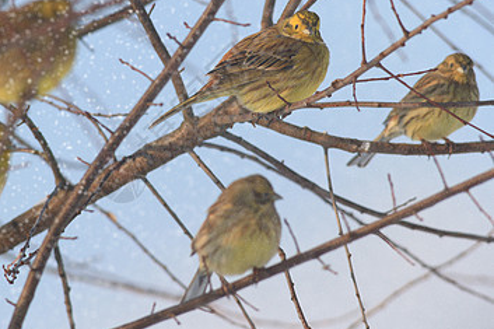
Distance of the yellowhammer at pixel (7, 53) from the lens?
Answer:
I'd estimate 62.6 cm.
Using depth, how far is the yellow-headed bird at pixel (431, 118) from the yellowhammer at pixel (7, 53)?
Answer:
47.7 cm or so.
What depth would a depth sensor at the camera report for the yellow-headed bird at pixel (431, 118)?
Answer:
Depth: 94.3 cm.
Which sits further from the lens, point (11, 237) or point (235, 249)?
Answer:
It would be point (11, 237).
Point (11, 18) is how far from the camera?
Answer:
Estimated at 68.4 cm.
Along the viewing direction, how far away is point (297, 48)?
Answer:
Looks like 80.1 cm.
